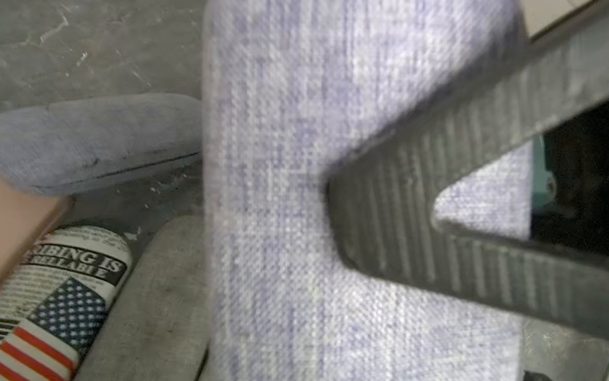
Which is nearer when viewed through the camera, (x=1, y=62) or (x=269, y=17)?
(x=269, y=17)

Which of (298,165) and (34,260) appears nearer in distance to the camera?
(298,165)

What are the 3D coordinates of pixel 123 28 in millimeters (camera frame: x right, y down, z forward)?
(-181, -157, 427)

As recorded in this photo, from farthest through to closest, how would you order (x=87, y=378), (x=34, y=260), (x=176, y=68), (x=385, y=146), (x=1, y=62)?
(x=176, y=68) > (x=1, y=62) > (x=34, y=260) > (x=87, y=378) > (x=385, y=146)

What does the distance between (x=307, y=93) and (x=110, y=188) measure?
1.005ft

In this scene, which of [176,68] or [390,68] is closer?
[390,68]

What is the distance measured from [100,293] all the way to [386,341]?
23.3 cm

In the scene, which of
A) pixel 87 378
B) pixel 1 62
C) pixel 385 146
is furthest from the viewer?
pixel 1 62

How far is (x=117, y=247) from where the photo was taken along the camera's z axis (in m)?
0.27

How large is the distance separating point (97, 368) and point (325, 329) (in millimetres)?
213

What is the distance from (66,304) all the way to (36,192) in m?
0.08

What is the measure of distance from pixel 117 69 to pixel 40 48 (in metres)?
0.06

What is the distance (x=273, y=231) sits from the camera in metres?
0.06

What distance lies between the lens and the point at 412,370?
2.50 inches

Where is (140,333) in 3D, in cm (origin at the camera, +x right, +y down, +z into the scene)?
(-9.6, 8.2, 24.1)

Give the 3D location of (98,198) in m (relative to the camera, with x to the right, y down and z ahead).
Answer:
(-0.154, 0.007, 0.319)

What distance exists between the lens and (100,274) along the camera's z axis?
0.26m

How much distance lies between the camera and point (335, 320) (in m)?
0.06

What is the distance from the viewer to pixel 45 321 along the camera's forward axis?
9.21 inches

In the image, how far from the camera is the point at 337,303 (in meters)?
0.06

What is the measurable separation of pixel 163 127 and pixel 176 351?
0.17 metres

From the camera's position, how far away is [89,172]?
0.29 metres

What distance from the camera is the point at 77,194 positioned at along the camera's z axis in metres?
0.32
